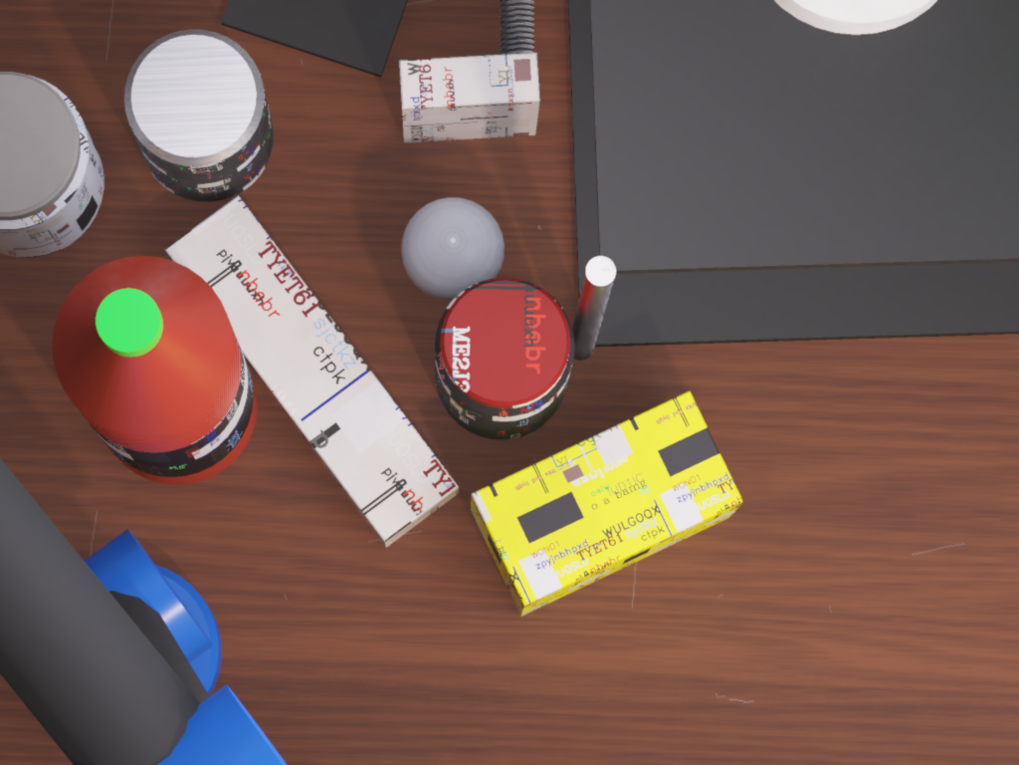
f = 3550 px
Question: Depth of the can at 199,115 from the viewer? Round it. Don't use digits.
Answer: one hundred eighty-seven centimetres

Question: Depth of the bottle at 156,369 from the viewer? Round it. Don't use digits.
Answer: one hundred sixty-nine centimetres

Question: Depth of the box at 605,503 from the viewer? Round it. Don't use digits.
Answer: one hundred eighty-seven centimetres

